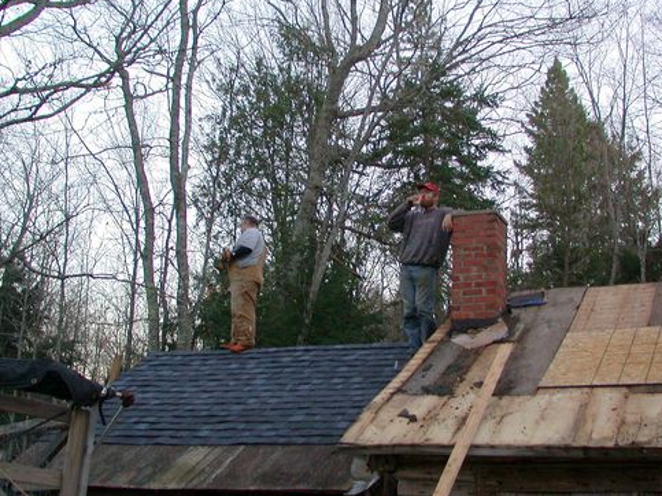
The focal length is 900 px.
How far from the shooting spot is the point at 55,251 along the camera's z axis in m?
29.1

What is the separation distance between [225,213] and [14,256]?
1556 cm

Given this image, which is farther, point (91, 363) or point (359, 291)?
point (91, 363)

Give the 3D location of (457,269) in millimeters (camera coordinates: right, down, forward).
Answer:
(1350, 227, 9636)

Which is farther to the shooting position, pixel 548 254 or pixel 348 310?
pixel 548 254

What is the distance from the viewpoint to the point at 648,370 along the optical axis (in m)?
7.42

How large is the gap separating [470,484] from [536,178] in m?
26.5

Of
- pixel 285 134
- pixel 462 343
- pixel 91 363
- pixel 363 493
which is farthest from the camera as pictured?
pixel 91 363

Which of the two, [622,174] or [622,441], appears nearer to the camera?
[622,441]

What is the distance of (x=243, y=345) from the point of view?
1299cm

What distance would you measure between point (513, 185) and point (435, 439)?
20171 mm

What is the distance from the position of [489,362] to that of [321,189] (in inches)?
581

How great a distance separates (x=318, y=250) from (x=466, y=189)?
5.29 m

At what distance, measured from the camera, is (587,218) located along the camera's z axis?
2951cm

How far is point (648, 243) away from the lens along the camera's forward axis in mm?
28253

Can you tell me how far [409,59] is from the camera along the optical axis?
23.1 metres

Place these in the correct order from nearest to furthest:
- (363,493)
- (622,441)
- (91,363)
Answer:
(622,441), (363,493), (91,363)

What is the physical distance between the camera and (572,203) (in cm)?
3066

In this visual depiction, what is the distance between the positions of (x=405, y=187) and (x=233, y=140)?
470 centimetres

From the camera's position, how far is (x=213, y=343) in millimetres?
19438

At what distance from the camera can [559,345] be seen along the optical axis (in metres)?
8.47

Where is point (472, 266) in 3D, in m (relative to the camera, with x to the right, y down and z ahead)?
(1.50, 0.20, 9.55)

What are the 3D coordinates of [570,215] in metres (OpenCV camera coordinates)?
(8.09, -1.09, 30.25)
